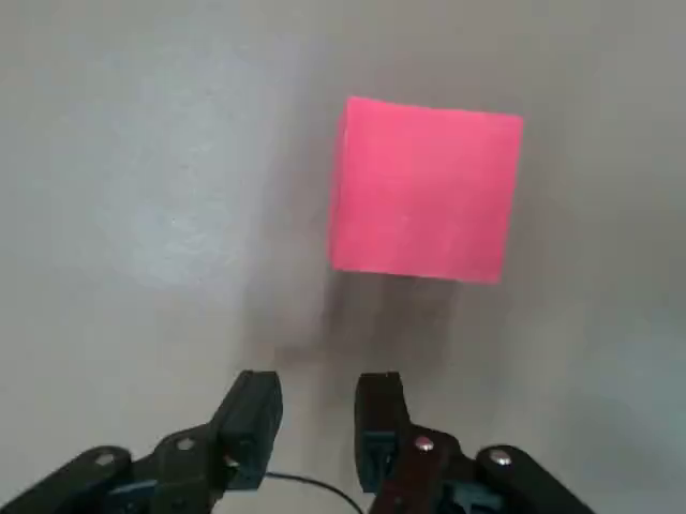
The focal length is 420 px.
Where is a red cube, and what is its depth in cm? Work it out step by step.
Position in the image: (427, 176)
Endpoints: (415, 275), (433, 109)
Span in the image = √((433 − 415)² + (275 − 109)²) = 167 px
Physical span ≈ 5.6 cm
Depth = focal length × physical span ÷ span in the image = 420 × 5.6 ÷ 167 = 14.1 cm
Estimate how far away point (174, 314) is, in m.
0.20
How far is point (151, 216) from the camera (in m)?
0.19
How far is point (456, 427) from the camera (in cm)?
22.4
